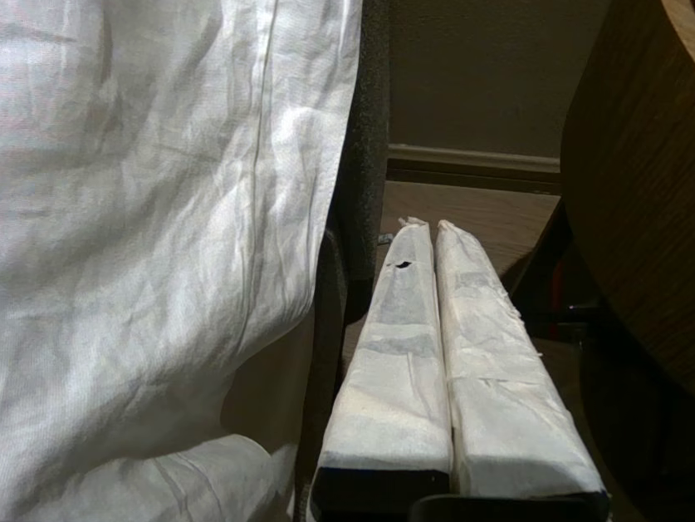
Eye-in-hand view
Measured from the camera, the farther of the surface at (510, 365) and the surface at (617, 96) is the surface at (617, 96).
Looking through the camera, the surface at (388, 436) is about 3.1 inches away.
The surface at (472, 275) sits 4.5 inches from the camera.
Of the surface at (19, 88) and the surface at (206, 110), the one nearer the lens is the surface at (19, 88).
